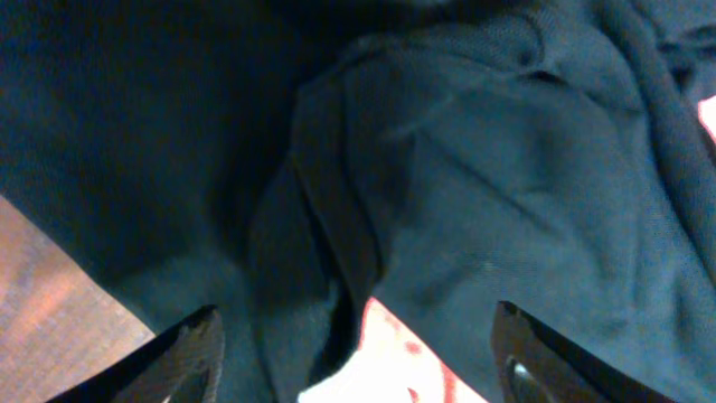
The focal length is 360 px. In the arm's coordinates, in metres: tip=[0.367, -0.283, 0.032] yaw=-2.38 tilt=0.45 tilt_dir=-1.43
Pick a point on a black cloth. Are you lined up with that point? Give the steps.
Black cloth: pixel (476, 172)
Spot straight below the gripper: (332, 298)
Offset right in the picture: about 0.056 m
Offset up in the picture: about 0.042 m
Picture right, in the arm's axes = (cos(yaw), sin(yaw)) = (cos(-2.38), sin(-2.38)) = (-0.724, -0.690)
Picture up, in the arm's axes = (-sin(yaw), cos(yaw)) = (0.690, -0.724)
Move = offset right * picture right + offset up * picture up = 0.056 * (-0.724, -0.690) + 0.042 * (0.690, -0.724) = (-0.012, -0.069) m
Target = tip + move = (0.367, -0.283) + (-0.012, -0.069) = (0.355, -0.352) m
Distance to move = sqrt((-0.012)^2 + (-0.069)^2) = 0.070 m
Lined up (within 0.02 m)? 0.070 >= 0.02, so no
